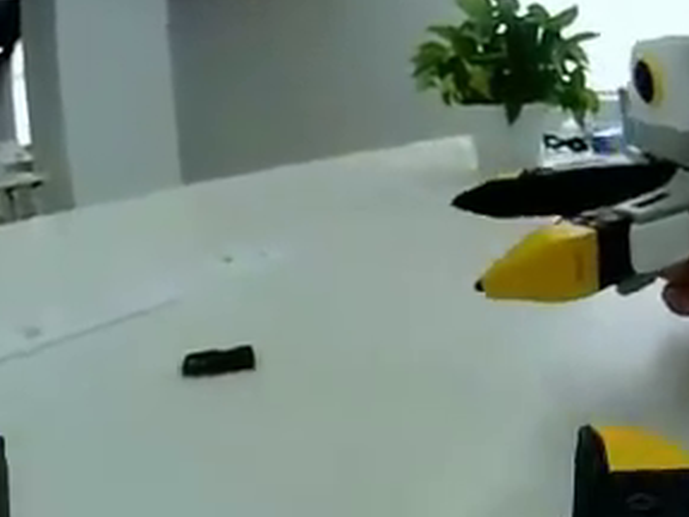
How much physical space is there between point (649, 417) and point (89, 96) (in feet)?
8.353

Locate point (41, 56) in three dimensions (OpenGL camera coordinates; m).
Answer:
(-1.512, 1.002, -2.073)

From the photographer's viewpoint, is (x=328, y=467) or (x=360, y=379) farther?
(x=360, y=379)

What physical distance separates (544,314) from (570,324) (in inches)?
0.87

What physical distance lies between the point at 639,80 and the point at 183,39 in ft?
12.401

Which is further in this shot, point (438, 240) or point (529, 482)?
point (438, 240)

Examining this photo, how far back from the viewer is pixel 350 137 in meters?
2.813

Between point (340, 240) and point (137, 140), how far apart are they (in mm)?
2241

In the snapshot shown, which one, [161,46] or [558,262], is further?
[161,46]

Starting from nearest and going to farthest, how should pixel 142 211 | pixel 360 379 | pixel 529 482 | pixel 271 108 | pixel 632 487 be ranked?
pixel 632 487 → pixel 529 482 → pixel 360 379 → pixel 142 211 → pixel 271 108

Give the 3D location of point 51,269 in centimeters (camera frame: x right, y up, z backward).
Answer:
(-30.9, -1.8, -47.6)

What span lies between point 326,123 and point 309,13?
671 millimetres

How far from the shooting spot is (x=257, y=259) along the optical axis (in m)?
0.477

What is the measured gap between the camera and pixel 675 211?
0.613ft

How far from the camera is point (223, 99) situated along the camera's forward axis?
330.7 cm

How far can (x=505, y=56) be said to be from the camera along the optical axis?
825mm

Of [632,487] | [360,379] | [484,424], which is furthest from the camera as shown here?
[360,379]

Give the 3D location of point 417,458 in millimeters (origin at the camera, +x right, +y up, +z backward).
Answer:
(31, -81, -193)

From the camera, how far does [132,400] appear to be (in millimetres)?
240

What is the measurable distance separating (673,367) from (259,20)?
3.228 m

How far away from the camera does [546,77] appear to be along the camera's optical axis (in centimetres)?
81.6

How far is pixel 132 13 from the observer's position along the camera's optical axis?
227.0 cm

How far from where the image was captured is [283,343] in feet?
0.995
